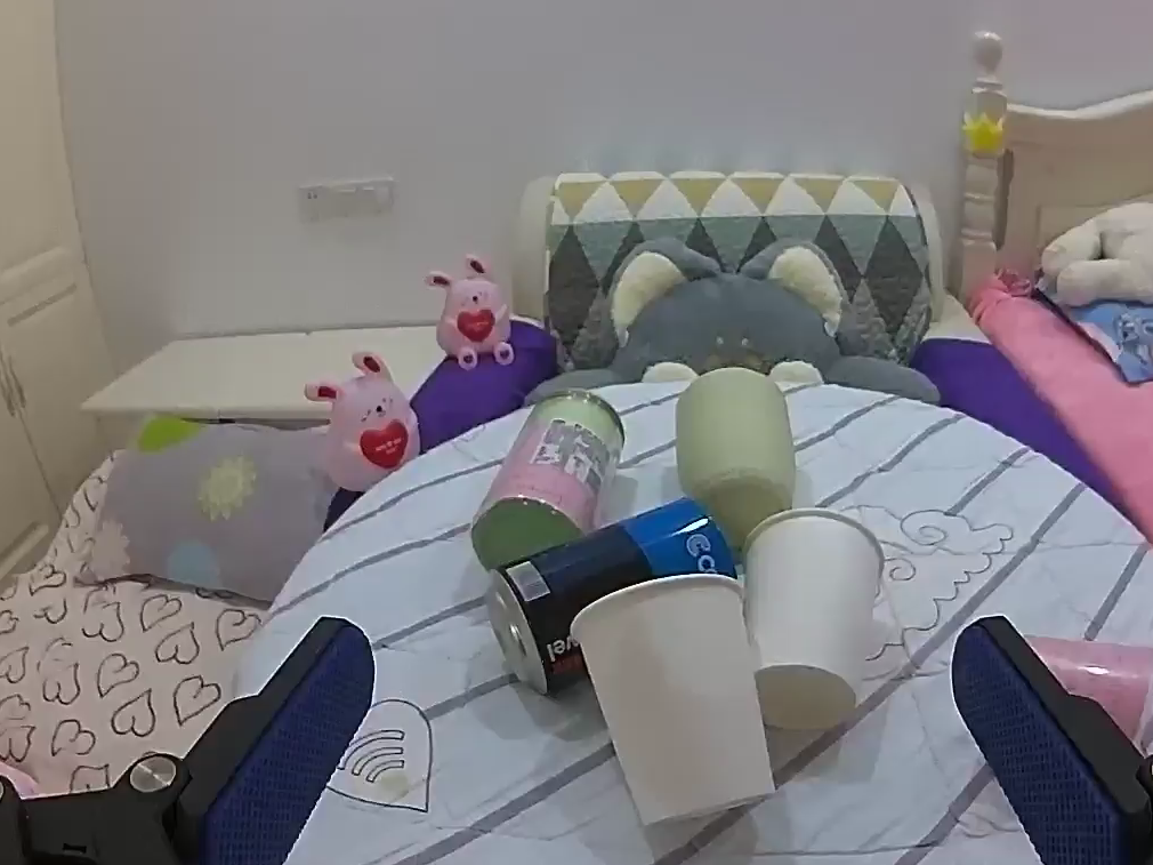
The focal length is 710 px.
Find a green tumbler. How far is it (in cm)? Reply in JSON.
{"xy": [738, 453], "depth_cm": 39.3}
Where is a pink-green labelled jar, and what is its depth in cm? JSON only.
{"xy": [555, 481], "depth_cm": 36.7}
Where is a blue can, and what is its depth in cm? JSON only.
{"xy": [612, 584], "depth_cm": 30.3}
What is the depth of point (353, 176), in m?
1.298
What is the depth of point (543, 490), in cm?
35.7
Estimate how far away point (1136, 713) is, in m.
0.211
